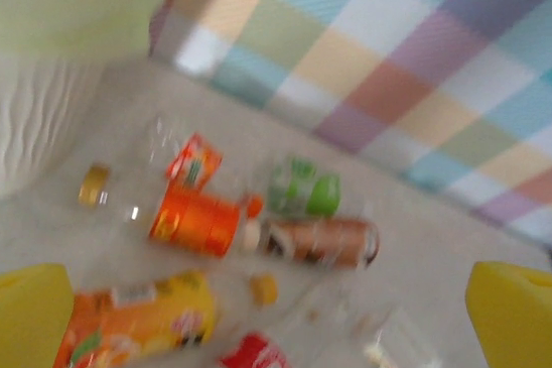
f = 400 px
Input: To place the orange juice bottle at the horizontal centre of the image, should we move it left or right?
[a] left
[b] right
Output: [b]
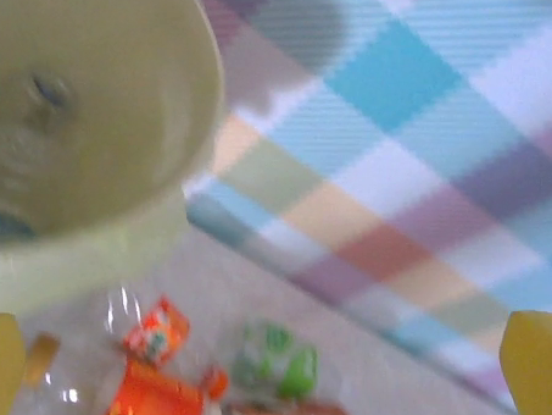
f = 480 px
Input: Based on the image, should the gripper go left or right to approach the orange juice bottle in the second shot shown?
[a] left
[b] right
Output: [a]
